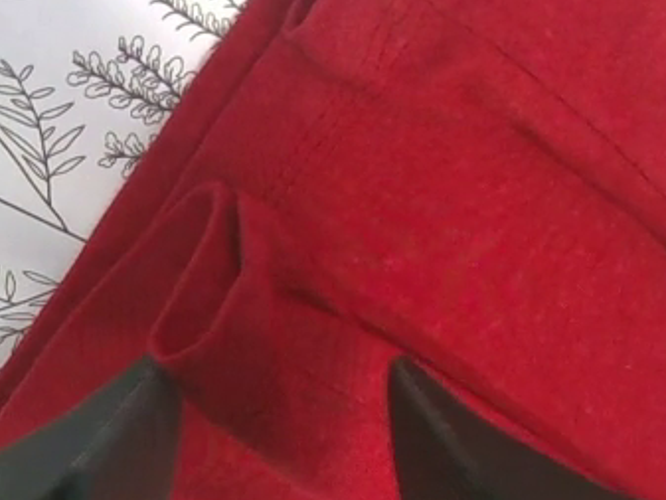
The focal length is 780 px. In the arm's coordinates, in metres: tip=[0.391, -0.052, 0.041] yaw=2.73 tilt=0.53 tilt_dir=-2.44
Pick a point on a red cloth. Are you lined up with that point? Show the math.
Red cloth: at (562, 125)
Where the gripper would land: (277, 369)
Gap right in the picture ≈ 0.061 m
Gap up in the picture ≈ 0.043 m
Picture right, in the arm's axes = (cos(yaw), sin(yaw)) = (cos(2.73), sin(2.73)) = (-0.916, 0.400)
Picture up, in the arm's axes = (-sin(yaw), cos(yaw)) = (-0.400, -0.916)
Move = gap right × picture right + gap up × picture up = 0.061 × (-0.916, 0.400) + 0.043 × (-0.400, -0.916) = (-0.073, -0.015) m
Goal = tip + move = (0.391, -0.052) + (-0.073, -0.015) = (0.318, -0.067) m
Distance to move = √((-0.073)² + (-0.015)²) = 0.075 m
Lined up (within 0.02 m)? 0.075 ≥ 0.02, so no
